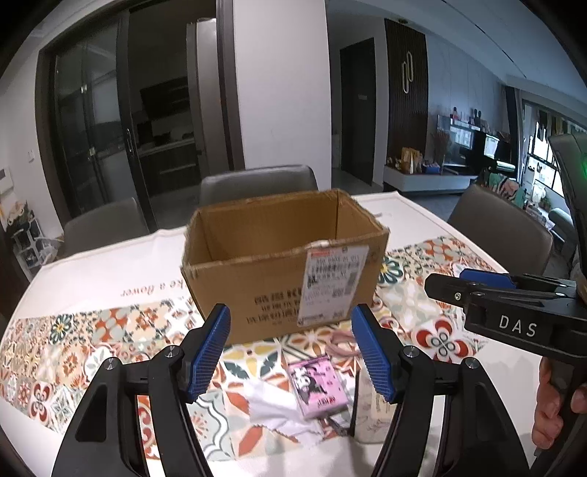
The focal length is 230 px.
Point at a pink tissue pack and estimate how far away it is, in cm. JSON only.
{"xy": [321, 394], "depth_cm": 20.5}
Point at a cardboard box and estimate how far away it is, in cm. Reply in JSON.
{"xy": [290, 262], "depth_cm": 22.5}
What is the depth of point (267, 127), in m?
1.215
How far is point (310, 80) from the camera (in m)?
1.093
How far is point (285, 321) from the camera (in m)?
0.280
